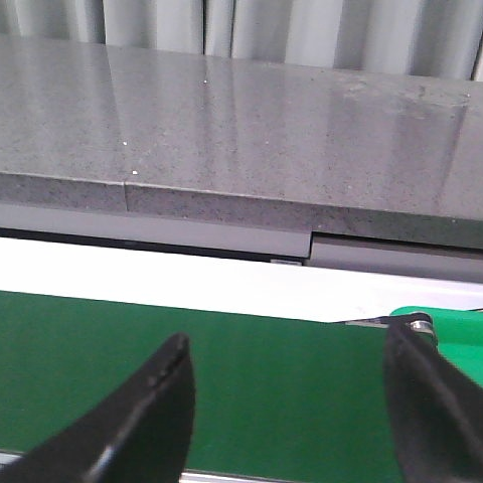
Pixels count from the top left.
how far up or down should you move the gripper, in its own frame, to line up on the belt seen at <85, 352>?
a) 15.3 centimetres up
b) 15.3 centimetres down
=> b)
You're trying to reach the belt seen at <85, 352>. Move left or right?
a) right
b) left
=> b)
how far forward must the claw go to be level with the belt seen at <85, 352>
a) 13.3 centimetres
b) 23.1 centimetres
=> b)
